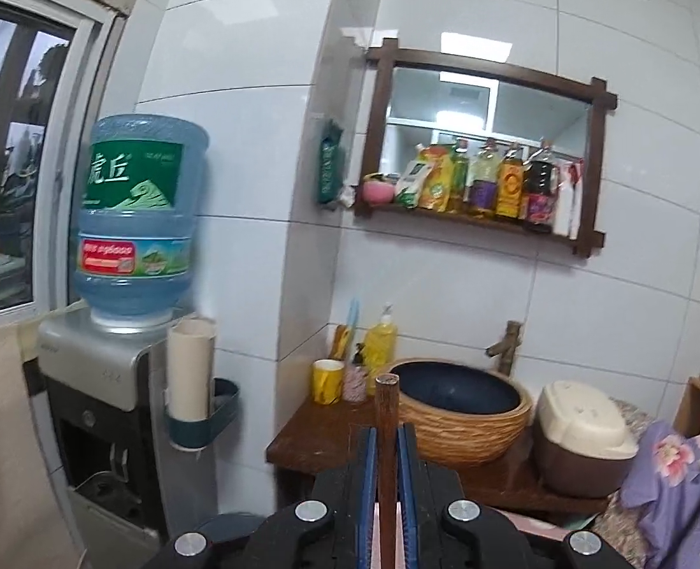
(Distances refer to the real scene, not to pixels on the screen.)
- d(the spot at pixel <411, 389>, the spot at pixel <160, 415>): 634 millimetres.
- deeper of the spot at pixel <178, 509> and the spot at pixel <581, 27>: The spot at pixel <581, 27>.
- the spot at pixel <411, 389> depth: 998 millimetres.
